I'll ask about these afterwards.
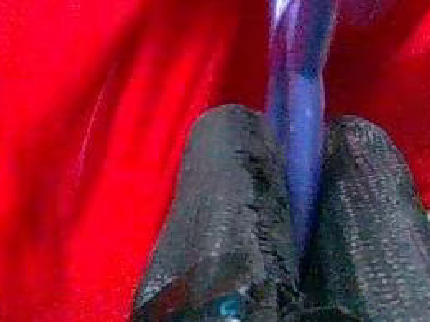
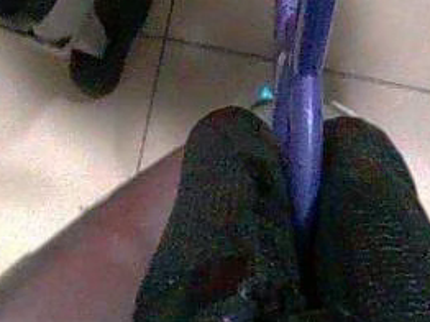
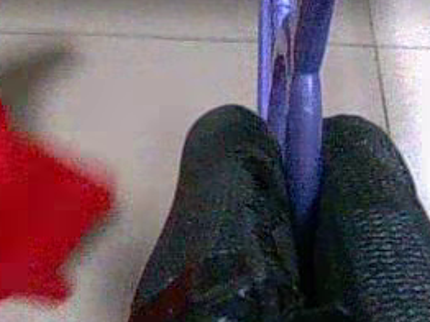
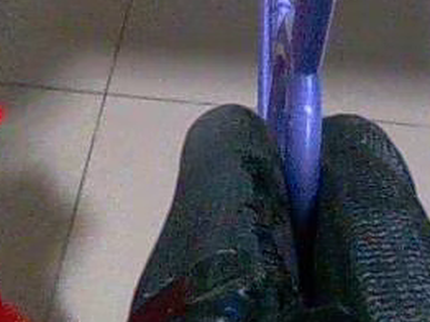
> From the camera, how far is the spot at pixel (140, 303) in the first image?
6.5 centimetres
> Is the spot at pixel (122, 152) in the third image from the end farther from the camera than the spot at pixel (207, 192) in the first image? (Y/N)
Y
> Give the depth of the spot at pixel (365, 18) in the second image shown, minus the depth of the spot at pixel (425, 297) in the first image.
60.2 centimetres
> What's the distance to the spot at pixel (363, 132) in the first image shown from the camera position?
7.9 centimetres
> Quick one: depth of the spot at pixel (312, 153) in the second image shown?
8.0 centimetres
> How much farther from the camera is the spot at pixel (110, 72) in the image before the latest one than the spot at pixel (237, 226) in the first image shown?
77.8 centimetres
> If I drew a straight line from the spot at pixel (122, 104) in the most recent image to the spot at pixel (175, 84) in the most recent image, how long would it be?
7.8 centimetres
